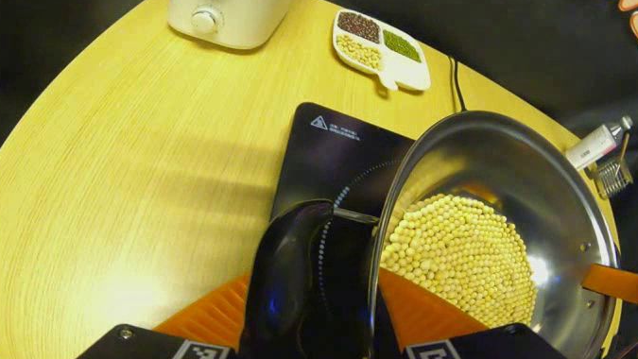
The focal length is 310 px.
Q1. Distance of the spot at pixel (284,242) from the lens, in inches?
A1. 4.5 inches

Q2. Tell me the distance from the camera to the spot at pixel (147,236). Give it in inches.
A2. 7.7 inches

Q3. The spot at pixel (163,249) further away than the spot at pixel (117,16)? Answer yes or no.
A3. No

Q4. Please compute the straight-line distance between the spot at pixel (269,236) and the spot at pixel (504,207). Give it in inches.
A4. 9.2 inches

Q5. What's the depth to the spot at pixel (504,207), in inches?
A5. 9.8 inches

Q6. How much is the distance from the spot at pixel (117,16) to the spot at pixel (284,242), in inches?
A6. 23.3 inches

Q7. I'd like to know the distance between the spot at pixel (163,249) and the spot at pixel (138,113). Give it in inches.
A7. 5.4 inches

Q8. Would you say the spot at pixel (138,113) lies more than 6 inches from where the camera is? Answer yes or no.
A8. Yes

